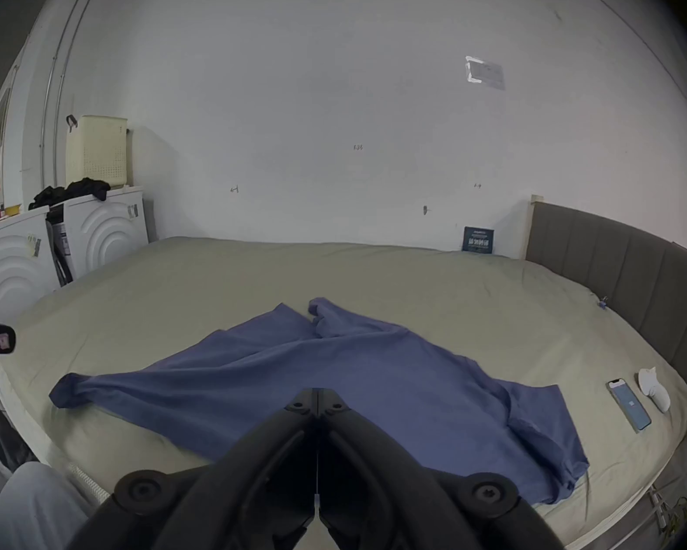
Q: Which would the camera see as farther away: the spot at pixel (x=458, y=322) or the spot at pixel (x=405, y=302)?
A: The spot at pixel (x=405, y=302), I'd say.
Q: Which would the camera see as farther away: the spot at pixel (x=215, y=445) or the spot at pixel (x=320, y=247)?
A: The spot at pixel (x=320, y=247), I'd say.
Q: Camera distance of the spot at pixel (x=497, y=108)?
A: 93.7 centimetres or so.
